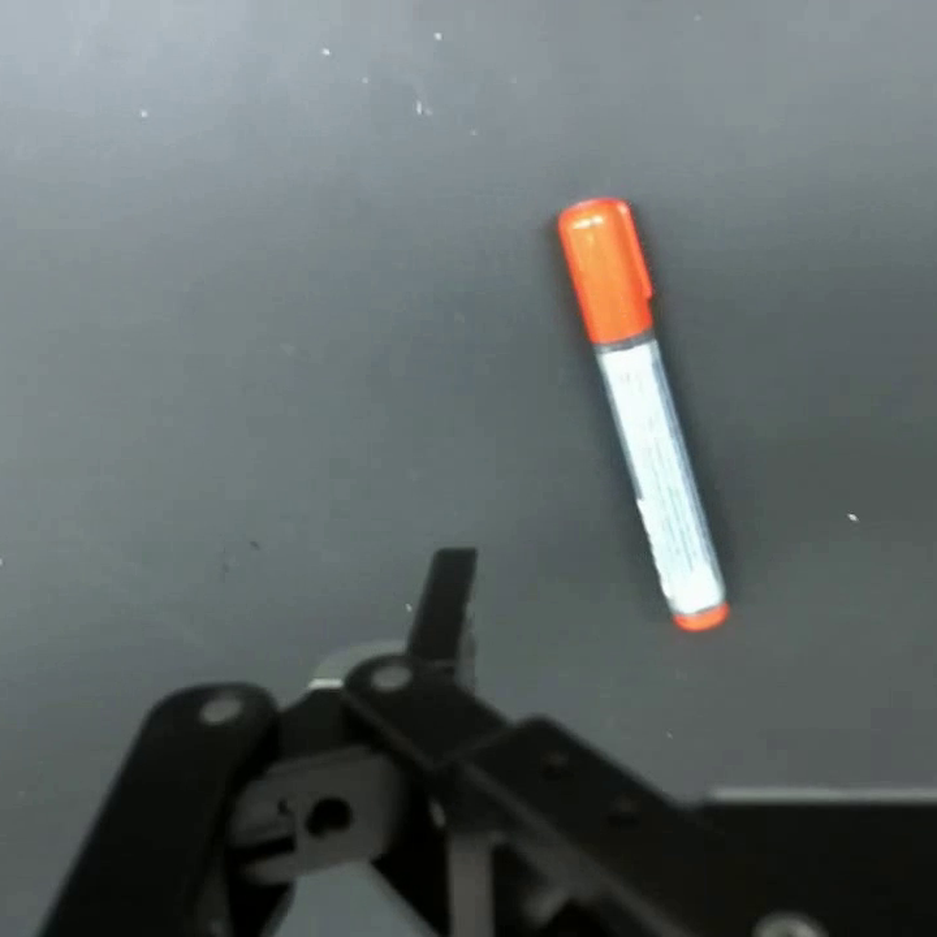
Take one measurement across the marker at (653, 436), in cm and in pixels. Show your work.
Actual span ~ 13.3 cm
Endpoints: (589, 200), (705, 628)
Span in pixels = sqrt((705 - 589)**2 + (628 - 200)**2) = 443 px
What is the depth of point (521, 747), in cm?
9.4
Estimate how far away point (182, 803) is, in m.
0.09
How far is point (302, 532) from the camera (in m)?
0.30
